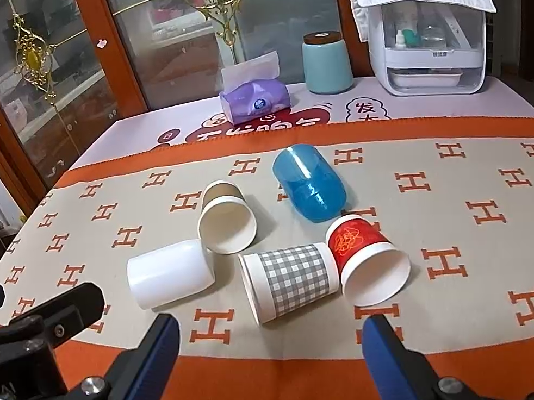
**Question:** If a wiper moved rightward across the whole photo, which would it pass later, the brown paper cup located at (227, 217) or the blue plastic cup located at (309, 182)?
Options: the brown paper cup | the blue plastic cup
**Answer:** the blue plastic cup

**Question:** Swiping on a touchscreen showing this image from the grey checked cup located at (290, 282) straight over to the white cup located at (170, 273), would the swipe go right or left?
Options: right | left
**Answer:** left

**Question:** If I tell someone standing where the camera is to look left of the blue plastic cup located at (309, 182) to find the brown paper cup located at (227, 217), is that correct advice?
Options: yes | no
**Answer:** yes

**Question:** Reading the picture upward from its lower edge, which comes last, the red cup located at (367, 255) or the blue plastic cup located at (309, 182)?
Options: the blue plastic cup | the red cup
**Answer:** the blue plastic cup

